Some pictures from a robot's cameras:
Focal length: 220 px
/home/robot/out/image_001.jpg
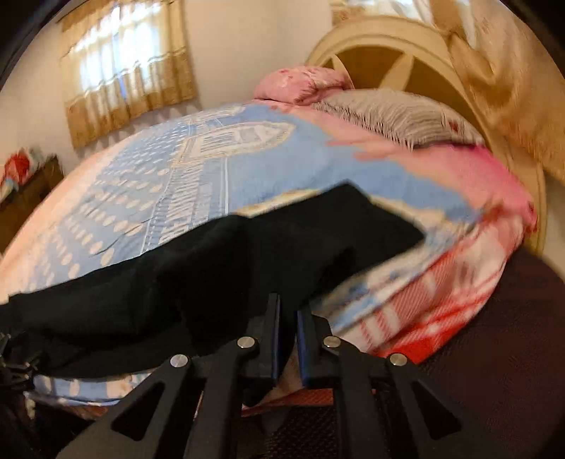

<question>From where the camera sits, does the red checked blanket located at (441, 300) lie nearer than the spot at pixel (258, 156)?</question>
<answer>yes</answer>
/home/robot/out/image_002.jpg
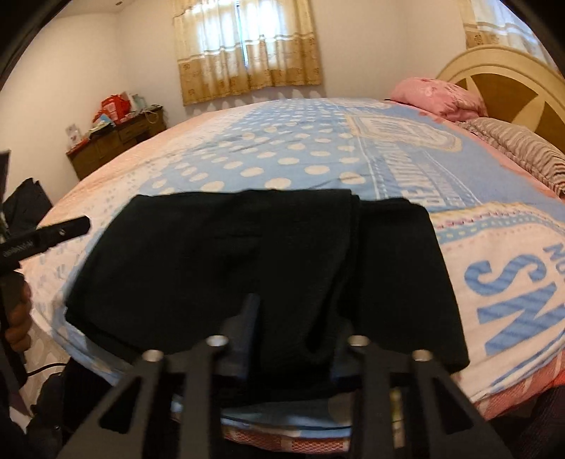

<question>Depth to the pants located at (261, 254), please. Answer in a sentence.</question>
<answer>It's roughly 132 mm from the lens.</answer>
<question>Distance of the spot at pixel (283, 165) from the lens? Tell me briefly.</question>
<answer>Looks like 297 mm.</answer>
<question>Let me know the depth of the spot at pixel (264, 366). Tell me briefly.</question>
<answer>Estimated at 82 mm.</answer>
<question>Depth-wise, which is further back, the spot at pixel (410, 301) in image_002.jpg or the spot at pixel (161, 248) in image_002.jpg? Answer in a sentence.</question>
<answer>The spot at pixel (161, 248) in image_002.jpg, it's more distant.</answer>
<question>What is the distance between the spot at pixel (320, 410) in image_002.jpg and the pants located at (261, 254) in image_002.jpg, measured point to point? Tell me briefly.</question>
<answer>roughly 94 mm</answer>
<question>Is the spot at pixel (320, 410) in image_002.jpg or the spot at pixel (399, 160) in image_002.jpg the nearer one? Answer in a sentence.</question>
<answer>Pretty sure it's the spot at pixel (320, 410) in image_002.jpg.</answer>
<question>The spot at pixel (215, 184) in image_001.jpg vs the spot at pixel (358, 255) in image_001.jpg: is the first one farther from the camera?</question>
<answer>yes</answer>
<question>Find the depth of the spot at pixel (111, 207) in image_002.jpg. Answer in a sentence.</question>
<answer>It's about 295 mm away.</answer>
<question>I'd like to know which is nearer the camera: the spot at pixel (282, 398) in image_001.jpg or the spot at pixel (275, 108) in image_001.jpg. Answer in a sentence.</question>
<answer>I'd say the spot at pixel (282, 398) in image_001.jpg.</answer>
